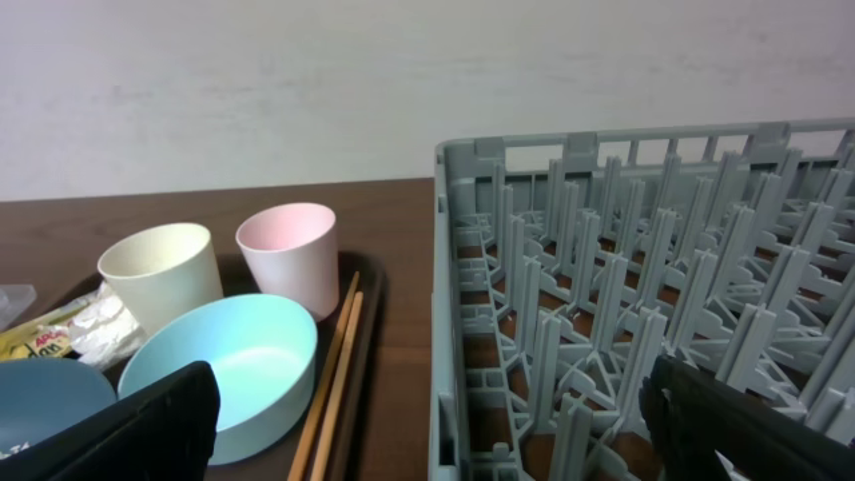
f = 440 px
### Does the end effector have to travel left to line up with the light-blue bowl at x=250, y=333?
yes

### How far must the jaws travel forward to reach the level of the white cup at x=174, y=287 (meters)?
0.194 meters from the fingertips.

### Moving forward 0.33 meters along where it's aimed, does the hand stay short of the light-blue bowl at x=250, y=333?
no

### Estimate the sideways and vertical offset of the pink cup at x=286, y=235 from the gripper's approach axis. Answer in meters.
The alignment correction needed for the pink cup at x=286, y=235 in the gripper's own frame is 0.121 meters left and 0.083 meters down.

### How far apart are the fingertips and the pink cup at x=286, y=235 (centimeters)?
I estimate 30.8 centimeters.

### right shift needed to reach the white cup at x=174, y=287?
no

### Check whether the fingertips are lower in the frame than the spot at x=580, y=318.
Yes.

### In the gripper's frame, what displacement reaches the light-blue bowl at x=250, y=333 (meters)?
Go 0.136 meters left, 0.135 meters down and 0.202 meters forward.

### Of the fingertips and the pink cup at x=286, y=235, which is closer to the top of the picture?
The pink cup at x=286, y=235 is closer to the top edge than the fingertips.

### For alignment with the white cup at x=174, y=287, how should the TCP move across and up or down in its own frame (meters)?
In the gripper's frame, pointing the fingers straight at the white cup at x=174, y=287 calls for a shift of 0.180 meters left and 0.089 meters down.

